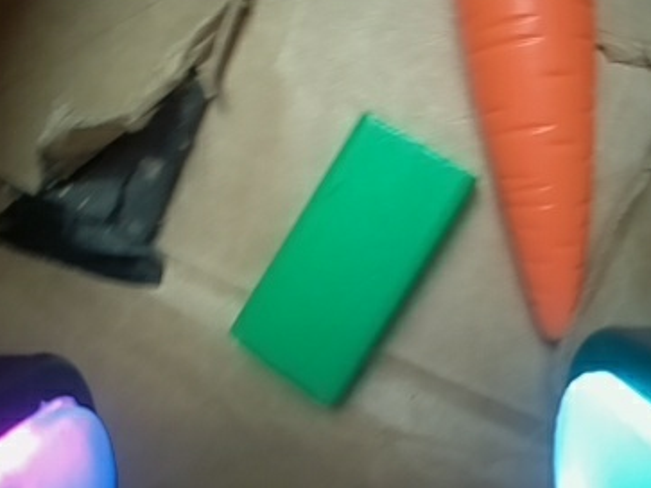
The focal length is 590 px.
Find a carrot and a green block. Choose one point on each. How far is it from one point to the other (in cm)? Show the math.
Carrot: at (533, 67), depth ≈ 11.4 cm
Green block: at (354, 257), depth ≈ 12.9 cm
Gap in the image plane ≈ 5.1 cm
Depth gap = 12.9 - 11.4 = 1.5 cm
Straight-line distance = sqrt(gap in the image plane^2 + depth gap^2) = sqrt(5.1^2 + 1.5^2) = 5.3 cm
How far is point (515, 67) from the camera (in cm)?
11.5
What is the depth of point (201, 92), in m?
0.152
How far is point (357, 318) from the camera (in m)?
0.128
